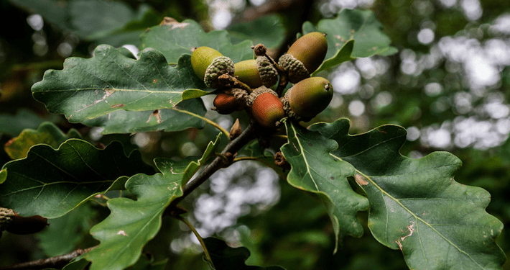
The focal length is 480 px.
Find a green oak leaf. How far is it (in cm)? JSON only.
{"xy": [115, 83], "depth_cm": 22.0}
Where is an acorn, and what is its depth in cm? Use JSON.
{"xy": [307, 98], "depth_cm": 19.8}
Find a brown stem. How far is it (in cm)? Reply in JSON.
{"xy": [216, 164], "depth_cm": 22.6}
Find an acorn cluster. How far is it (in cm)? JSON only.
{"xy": [264, 81], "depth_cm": 21.8}
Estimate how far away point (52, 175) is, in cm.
21.9
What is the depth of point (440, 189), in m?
0.20
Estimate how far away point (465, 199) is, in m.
0.20
